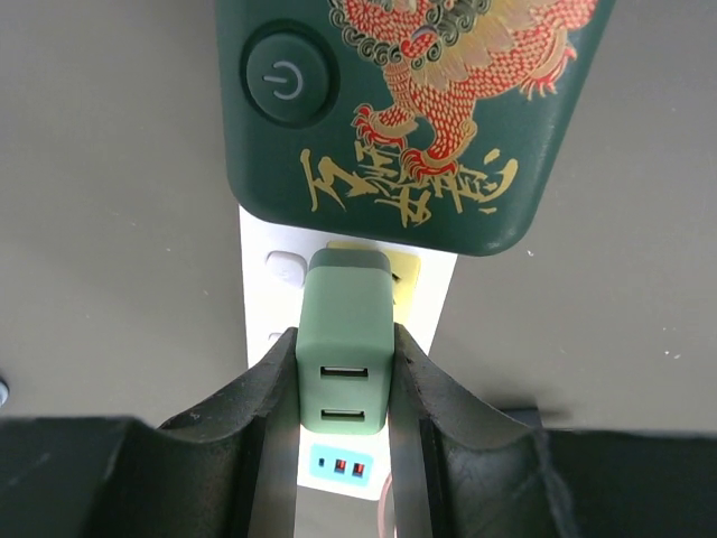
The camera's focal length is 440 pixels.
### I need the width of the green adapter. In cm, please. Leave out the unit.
2.5

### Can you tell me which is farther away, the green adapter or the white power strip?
white power strip

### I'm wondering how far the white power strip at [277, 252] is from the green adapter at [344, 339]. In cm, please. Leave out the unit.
5.2

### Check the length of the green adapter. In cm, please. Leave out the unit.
5.5

